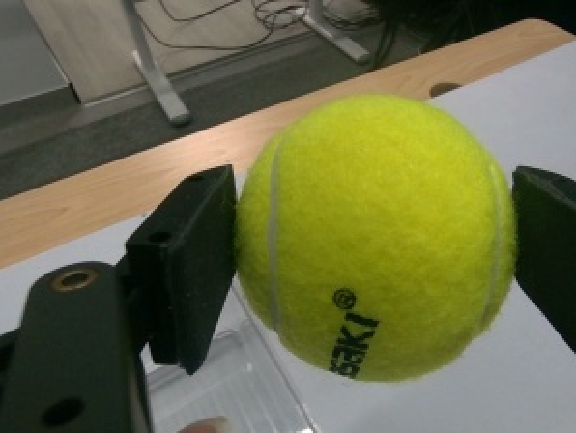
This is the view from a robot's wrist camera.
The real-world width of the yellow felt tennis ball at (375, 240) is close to 2.6 inches.
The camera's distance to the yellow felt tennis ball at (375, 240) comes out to 3.3 inches.
